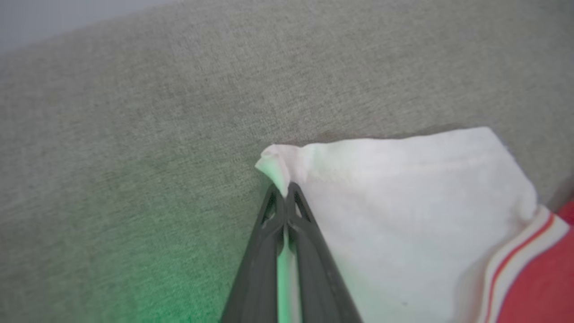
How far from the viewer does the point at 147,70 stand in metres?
0.128

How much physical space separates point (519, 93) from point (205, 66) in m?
0.251

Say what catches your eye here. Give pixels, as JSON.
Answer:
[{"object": "white sleeve", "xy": [403, 202]}]

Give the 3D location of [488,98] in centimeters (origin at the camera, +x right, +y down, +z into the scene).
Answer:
(16.1, -4.4, 16.5)

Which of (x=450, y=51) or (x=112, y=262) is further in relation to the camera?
(x=450, y=51)

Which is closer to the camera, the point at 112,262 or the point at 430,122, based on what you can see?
the point at 112,262

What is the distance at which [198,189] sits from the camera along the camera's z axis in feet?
0.393

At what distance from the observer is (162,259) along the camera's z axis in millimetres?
111

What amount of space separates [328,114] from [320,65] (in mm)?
35

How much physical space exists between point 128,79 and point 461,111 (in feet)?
0.741

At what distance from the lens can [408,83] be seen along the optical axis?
15.5 centimetres

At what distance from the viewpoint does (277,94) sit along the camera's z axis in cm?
13.7

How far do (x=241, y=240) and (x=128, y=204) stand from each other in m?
0.063

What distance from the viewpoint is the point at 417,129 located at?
0.148 metres

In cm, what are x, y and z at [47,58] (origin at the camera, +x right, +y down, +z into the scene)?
(-14.1, -5.7, 12.2)

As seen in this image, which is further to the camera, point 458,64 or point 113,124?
point 458,64

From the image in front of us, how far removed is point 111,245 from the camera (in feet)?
0.357

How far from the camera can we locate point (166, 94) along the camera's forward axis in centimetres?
12.7
